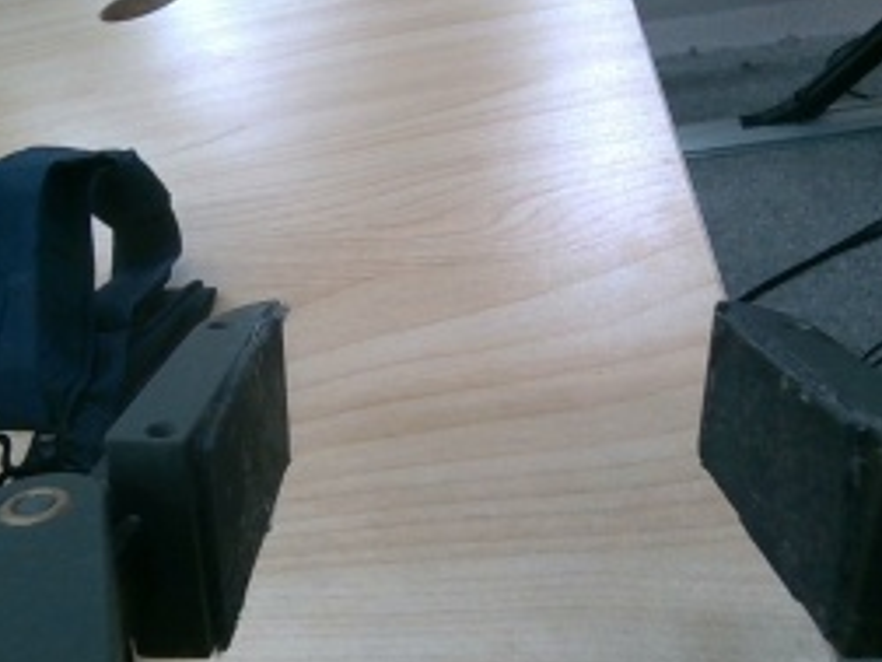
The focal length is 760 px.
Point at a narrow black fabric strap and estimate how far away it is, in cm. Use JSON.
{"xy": [43, 338], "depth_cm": 15.6}
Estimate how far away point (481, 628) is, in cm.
13.6
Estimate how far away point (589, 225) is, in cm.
20.5
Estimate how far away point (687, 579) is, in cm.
13.4
